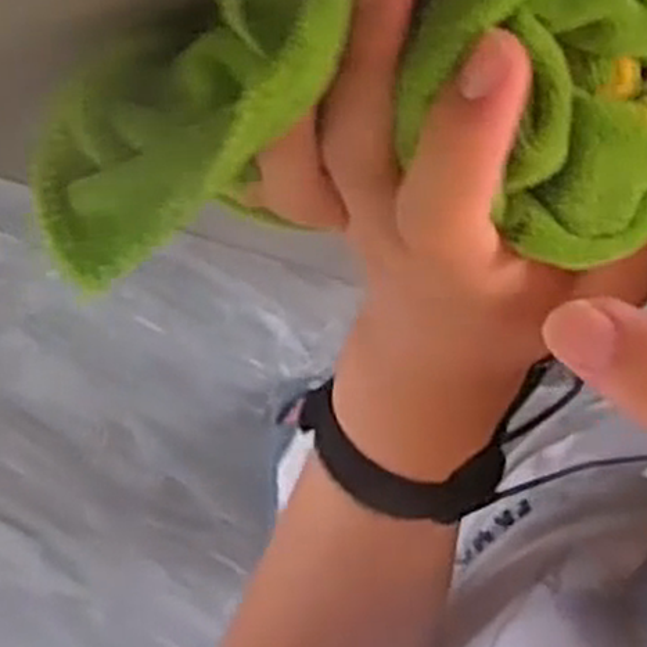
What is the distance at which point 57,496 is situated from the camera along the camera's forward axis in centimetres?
141.0

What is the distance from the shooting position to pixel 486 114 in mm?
226

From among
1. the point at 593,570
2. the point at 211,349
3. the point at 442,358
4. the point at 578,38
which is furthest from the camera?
the point at 211,349

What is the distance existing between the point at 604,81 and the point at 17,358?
1.253 m

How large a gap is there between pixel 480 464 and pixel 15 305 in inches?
43.86

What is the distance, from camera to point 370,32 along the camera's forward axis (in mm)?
232

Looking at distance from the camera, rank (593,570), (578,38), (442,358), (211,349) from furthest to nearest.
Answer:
(211,349) → (593,570) → (442,358) → (578,38)

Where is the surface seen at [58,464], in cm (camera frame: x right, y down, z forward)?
(-34.5, 18.4, 140.9)

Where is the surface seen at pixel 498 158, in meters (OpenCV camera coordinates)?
(0.037, -0.035, 0.234)

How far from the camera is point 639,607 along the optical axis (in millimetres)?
379

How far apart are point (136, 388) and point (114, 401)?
34 millimetres

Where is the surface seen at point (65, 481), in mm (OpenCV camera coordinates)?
(-336, 206, 1409)

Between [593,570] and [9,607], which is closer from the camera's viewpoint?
[593,570]

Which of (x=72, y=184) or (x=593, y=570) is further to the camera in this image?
(x=593, y=570)

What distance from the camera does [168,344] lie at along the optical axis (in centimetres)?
136.0

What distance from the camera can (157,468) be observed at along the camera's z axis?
1.382 metres

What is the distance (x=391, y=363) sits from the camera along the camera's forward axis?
1.206 feet

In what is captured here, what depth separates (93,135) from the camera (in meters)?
0.248

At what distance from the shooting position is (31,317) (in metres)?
1.399

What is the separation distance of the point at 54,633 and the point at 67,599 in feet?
0.158

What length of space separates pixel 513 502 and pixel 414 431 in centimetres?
15.2

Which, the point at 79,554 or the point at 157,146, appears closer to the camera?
the point at 157,146

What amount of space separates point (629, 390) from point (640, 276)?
5.8 cm
